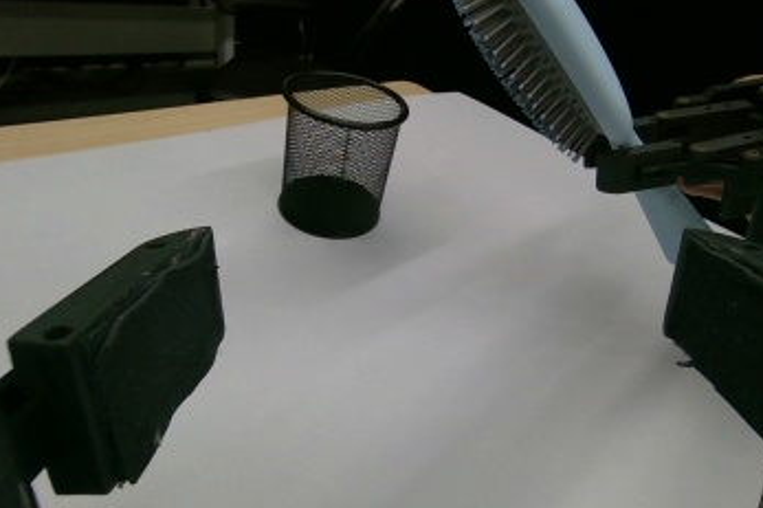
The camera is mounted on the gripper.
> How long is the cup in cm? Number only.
12.4
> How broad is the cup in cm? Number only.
7.7
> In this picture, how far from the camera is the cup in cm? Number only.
34.7
